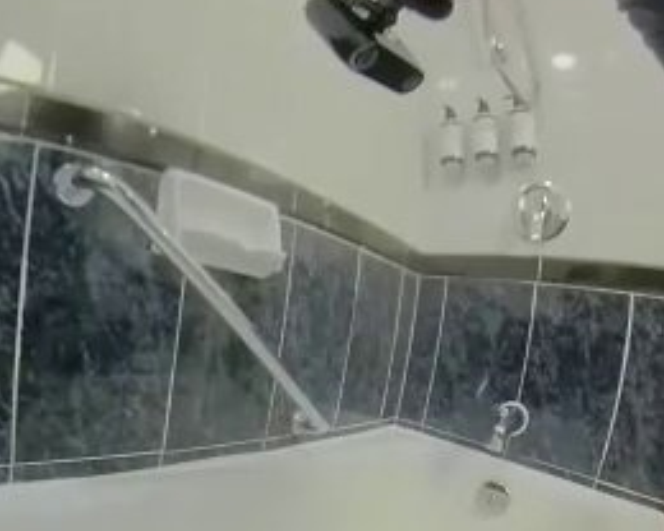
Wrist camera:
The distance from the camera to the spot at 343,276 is 868 millimeters.
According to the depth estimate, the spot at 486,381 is 1036 millimeters from the camera.
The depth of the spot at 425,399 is 1110 millimeters.
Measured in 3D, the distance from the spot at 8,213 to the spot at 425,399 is 1082 millimeters.
